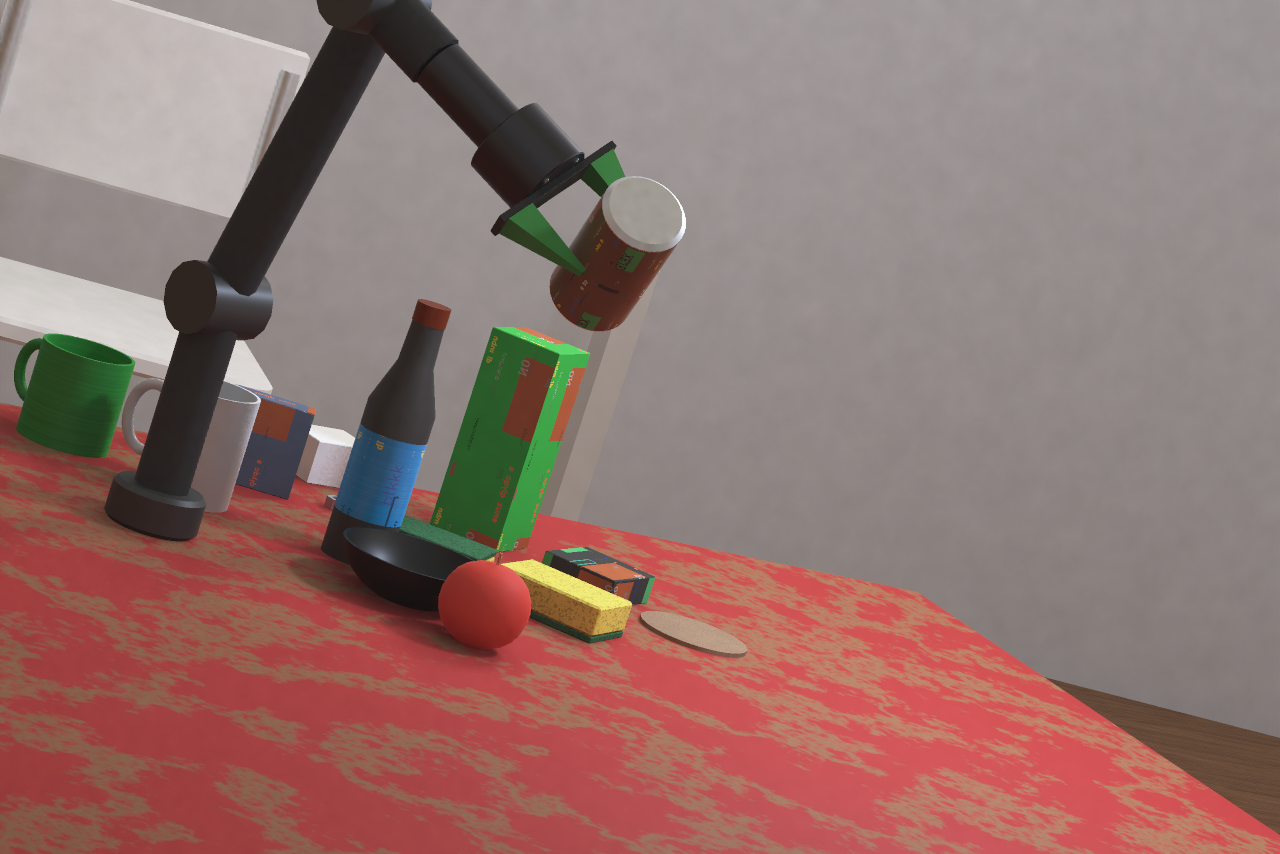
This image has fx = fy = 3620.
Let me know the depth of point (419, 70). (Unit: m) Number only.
2.73
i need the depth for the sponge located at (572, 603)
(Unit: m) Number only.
3.09
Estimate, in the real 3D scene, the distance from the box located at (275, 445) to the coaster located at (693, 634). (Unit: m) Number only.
0.41
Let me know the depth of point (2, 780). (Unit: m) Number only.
2.25
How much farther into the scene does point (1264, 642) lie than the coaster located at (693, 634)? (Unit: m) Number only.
3.69
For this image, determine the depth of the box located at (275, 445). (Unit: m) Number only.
3.24
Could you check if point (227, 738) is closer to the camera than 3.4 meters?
yes
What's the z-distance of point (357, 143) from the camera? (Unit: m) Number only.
6.25
